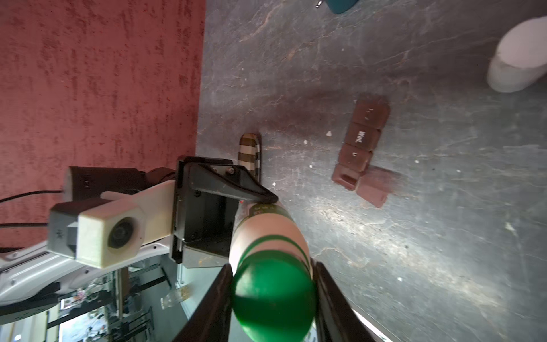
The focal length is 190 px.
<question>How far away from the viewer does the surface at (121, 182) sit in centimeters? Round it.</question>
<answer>around 21 cm</answer>
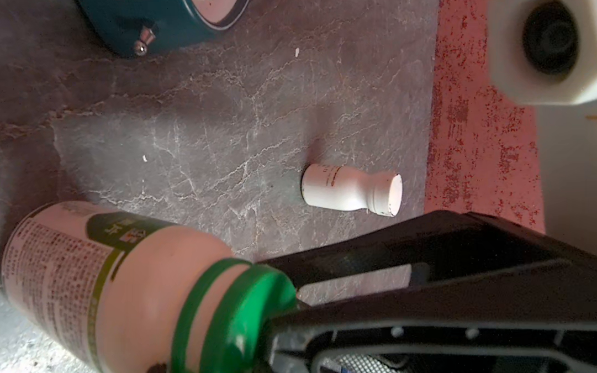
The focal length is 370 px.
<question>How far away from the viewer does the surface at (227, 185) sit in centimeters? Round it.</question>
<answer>around 25 cm</answer>
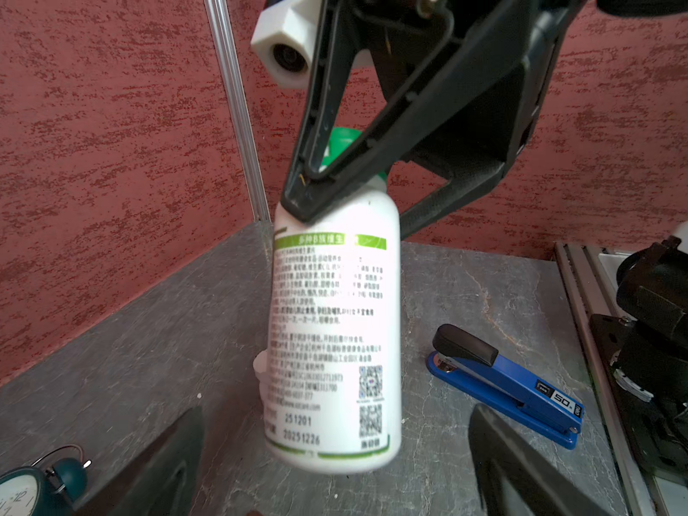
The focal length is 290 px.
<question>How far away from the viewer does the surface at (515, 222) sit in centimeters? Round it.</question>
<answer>around 60 cm</answer>
